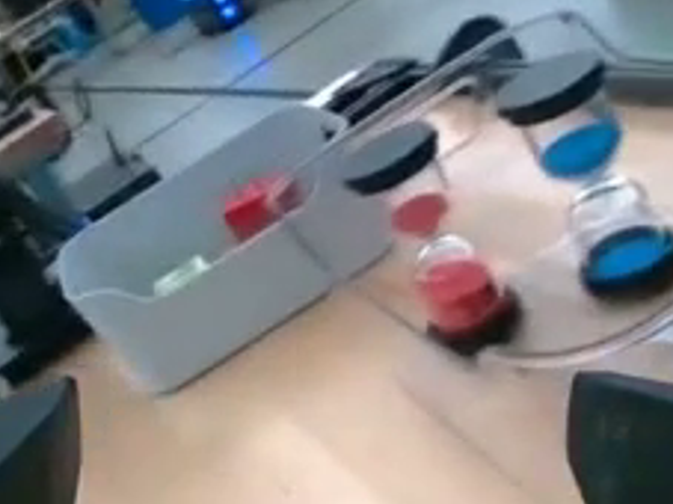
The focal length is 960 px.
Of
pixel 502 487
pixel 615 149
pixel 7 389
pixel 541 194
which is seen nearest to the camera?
pixel 502 487

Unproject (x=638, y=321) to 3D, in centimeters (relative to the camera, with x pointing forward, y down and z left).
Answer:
(41.7, 2.9, -12.6)

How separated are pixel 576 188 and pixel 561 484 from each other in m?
0.132

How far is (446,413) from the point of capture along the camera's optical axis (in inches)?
16.78

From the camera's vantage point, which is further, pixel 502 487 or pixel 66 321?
pixel 66 321

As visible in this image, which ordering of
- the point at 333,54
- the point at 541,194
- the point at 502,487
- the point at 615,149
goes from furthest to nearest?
the point at 333,54, the point at 541,194, the point at 615,149, the point at 502,487

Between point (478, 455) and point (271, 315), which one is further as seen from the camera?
point (271, 315)

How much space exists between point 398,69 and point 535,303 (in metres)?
0.413

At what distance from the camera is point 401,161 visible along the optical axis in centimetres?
41.2

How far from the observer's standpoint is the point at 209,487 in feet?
1.524

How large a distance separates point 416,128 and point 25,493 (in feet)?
1.185

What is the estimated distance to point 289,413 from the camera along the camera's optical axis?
48.9 cm

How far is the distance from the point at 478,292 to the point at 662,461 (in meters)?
0.356

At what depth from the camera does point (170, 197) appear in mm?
667

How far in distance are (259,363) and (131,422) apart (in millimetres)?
87

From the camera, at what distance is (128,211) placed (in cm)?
65.8

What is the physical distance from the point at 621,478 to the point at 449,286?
0.348 metres

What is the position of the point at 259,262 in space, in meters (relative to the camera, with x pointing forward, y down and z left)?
(0.559, 0.006, 0.046)

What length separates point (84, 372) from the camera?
66.8 cm

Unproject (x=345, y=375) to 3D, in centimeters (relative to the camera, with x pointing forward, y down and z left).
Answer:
(49.5, 6.3, -0.3)

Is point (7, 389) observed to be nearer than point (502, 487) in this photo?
No

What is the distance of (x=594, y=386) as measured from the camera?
0.104 metres

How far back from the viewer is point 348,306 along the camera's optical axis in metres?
0.557
